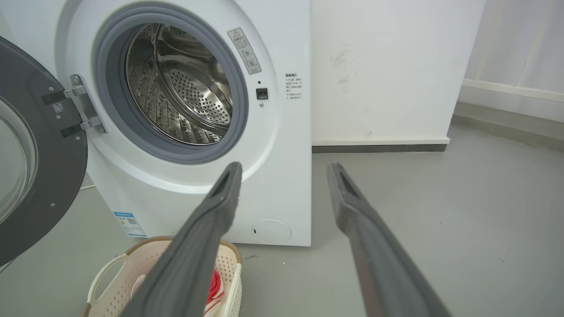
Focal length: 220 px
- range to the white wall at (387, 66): 92.6 cm.
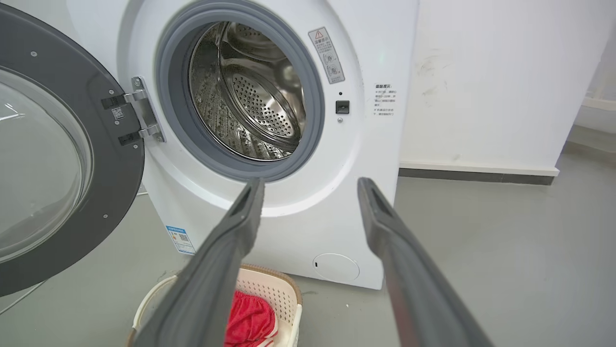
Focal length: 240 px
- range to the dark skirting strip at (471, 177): 99.7 cm.
